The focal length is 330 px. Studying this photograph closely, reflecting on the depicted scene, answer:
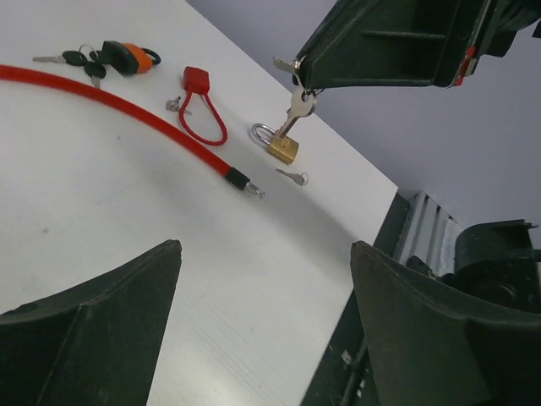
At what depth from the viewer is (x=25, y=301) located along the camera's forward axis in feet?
0.699

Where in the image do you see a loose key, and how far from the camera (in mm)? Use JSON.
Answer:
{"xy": [296, 178], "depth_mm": 451}

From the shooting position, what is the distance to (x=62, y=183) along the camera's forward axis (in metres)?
0.276

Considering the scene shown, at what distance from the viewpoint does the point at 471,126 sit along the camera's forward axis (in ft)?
1.815

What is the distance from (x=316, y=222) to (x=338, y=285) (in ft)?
0.284

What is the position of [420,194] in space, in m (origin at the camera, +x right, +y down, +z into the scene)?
(0.284, -0.025, 0.629)

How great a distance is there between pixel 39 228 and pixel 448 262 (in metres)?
0.532

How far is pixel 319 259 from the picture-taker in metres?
0.377

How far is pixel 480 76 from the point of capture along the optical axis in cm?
51.5

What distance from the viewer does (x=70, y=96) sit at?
339 mm

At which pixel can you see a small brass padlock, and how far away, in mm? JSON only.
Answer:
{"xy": [283, 148], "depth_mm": 456}

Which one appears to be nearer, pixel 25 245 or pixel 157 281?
pixel 157 281

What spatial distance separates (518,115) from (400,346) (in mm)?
580

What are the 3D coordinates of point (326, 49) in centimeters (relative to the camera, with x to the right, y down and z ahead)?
(2.4, -7.1, 14.6)

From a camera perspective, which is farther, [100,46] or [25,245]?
[100,46]

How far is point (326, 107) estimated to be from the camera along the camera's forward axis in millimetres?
653

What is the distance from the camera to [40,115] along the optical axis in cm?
30.6

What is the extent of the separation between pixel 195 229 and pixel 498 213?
0.560m

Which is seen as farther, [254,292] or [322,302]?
[322,302]
